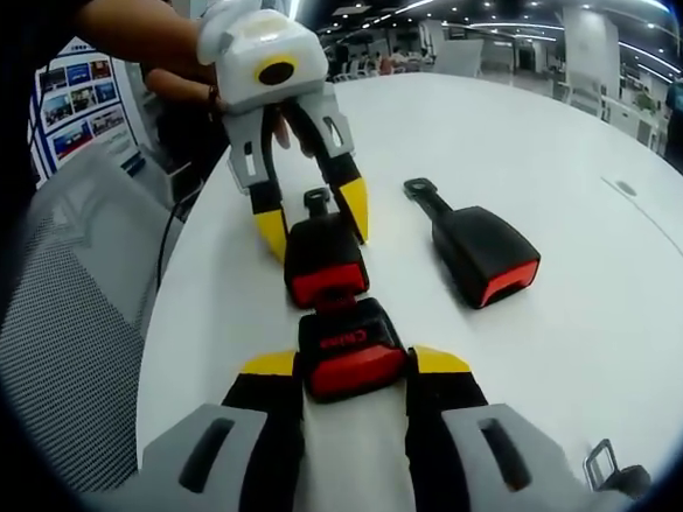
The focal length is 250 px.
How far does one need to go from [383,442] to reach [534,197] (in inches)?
10.10

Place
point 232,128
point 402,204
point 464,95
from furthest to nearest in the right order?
point 464,95 > point 402,204 > point 232,128

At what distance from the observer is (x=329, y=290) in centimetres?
14.8

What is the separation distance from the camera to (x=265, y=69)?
11.1cm

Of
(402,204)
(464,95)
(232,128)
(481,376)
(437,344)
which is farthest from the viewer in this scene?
(464,95)

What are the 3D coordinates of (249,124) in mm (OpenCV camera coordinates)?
(-69, -98, 156)

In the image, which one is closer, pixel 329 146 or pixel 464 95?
pixel 329 146

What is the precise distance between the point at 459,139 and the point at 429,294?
0.283 meters

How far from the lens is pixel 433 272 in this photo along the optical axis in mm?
163

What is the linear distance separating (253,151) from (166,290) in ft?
0.541

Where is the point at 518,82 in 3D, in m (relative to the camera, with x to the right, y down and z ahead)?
(2.969, -2.873, 2.515)

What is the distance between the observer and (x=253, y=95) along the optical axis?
12.4cm

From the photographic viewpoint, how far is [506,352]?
0.110 metres

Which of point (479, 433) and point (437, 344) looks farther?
point (437, 344)

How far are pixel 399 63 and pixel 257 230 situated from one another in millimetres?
4384

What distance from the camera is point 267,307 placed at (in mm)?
169

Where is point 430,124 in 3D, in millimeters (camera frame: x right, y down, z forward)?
(157, -233, 373)

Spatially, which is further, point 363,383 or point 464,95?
point 464,95

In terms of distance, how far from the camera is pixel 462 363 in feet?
0.277

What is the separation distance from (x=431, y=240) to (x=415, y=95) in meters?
0.612

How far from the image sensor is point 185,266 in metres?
0.225

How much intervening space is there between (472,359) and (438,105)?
0.552m

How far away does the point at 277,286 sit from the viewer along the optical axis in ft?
0.600
